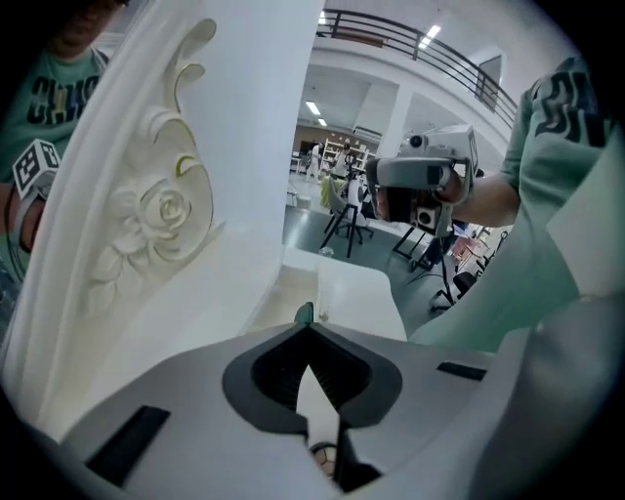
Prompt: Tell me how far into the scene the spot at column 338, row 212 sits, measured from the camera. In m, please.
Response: 1.43 m

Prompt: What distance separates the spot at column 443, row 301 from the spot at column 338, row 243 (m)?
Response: 1.44 m

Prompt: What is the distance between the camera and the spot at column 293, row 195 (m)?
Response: 2.57 m

